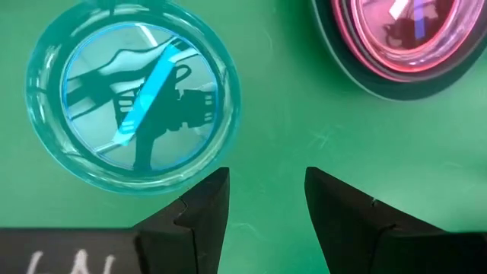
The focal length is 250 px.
Question: Could you work out the full three-part move from my fingertips to the translucent cyan plate at [134, 88], in centimetres? No need to be exact. Digits only. Use signs: + is right and up and forward.
Answer: -10, +3, +10

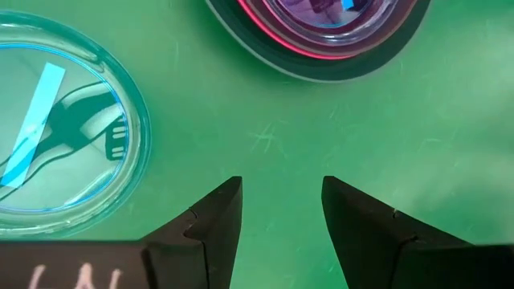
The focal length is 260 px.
Question: Could you work out the full three-part move from my fingertips to the translucent cyan plate at [75, 124], in centimetres? No need to be exact. Digits only. Use signs: + is right and up and forward.
Answer: -15, +1, +9

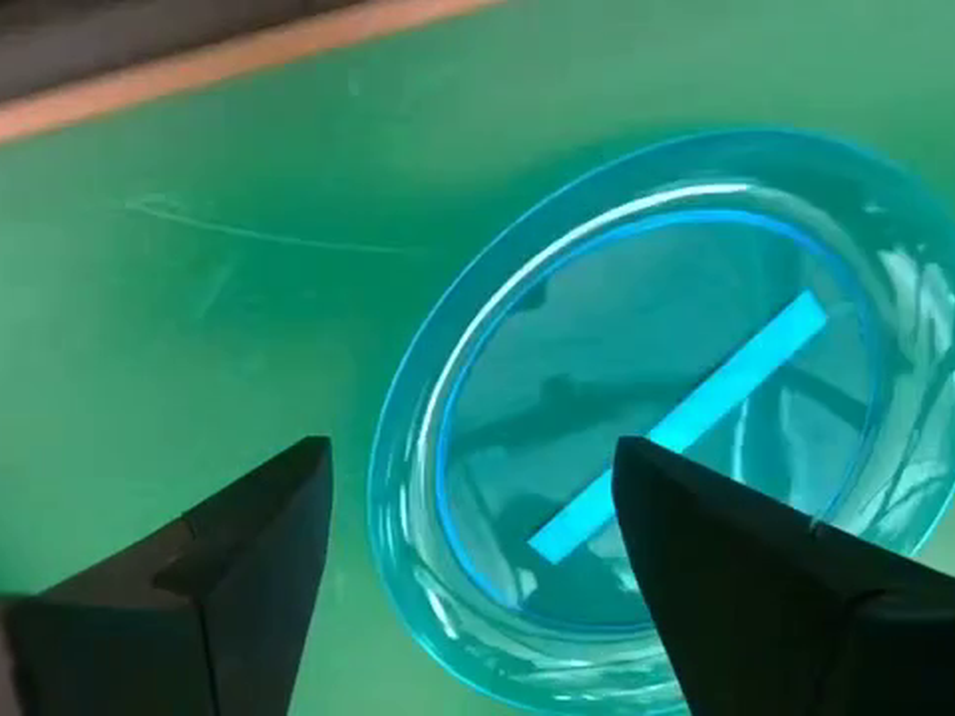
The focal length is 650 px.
Question: Could you work out the full three-part move from my fingertips to the translucent cyan plate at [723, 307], in centimetres? No need to be exact. Digits only. Use signs: + is right and up and forward.
Answer: +6, +2, +5

